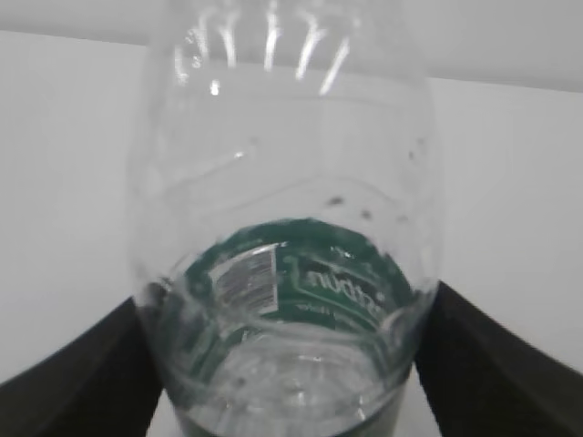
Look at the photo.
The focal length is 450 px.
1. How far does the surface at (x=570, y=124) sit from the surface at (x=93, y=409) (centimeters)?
About 34.8cm.
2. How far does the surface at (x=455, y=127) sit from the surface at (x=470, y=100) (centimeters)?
About 4.8cm.
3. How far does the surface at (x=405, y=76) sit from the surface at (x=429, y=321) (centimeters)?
About 32.0cm.
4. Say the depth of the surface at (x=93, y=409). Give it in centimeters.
The depth is 7.4cm.
